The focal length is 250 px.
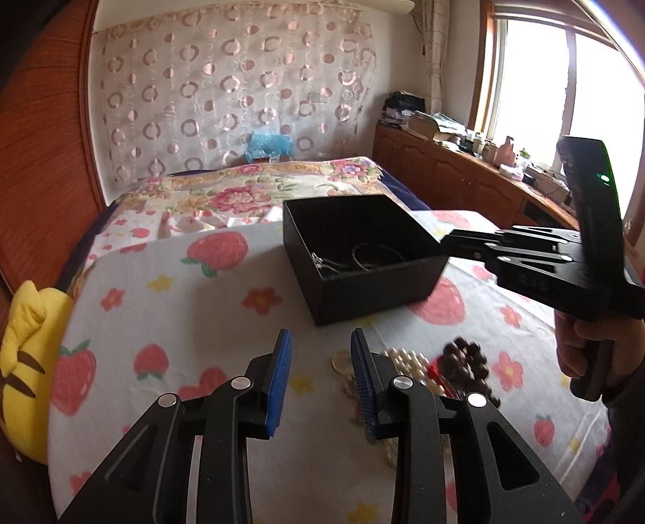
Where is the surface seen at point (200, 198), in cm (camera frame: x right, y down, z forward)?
(-54.3, -33.7, 97.9)

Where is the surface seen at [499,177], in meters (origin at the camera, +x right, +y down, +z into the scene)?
(0.978, -0.537, 1.034)

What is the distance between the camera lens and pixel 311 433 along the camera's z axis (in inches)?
5.51

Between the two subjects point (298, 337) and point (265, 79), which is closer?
point (298, 337)

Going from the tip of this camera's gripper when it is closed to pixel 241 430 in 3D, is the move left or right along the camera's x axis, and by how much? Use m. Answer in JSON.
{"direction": "left", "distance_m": 0.023}

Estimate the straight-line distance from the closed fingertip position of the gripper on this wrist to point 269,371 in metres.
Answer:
0.052

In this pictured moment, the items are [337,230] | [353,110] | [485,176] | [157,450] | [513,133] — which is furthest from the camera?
[353,110]

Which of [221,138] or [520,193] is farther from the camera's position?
[221,138]

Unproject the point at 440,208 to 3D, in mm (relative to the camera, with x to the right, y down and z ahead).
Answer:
(817, -459, 1542)

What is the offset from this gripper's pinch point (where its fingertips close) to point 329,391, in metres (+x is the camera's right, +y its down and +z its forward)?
(0.005, 0.050, 0.034)

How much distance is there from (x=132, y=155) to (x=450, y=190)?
7.867 feet

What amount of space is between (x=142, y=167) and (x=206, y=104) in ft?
2.351

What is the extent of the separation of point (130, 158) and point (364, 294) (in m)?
2.189

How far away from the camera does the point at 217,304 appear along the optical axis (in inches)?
8.47

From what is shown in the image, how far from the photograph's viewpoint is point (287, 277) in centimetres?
24.9

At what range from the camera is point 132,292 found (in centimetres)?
21.1

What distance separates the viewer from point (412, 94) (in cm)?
167.6

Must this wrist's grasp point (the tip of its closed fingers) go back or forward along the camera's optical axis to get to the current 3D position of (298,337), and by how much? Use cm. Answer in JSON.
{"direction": "forward", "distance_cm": 6.7}

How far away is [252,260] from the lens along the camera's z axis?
26.5 cm

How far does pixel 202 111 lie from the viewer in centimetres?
142.4

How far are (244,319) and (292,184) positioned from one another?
1048mm

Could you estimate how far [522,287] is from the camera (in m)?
0.109

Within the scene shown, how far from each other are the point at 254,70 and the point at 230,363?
204.6 centimetres

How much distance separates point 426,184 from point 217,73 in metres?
1.783

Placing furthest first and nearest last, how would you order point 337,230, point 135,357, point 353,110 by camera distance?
point 353,110
point 337,230
point 135,357

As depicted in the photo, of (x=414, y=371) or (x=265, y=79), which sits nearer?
(x=414, y=371)

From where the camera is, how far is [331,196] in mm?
266
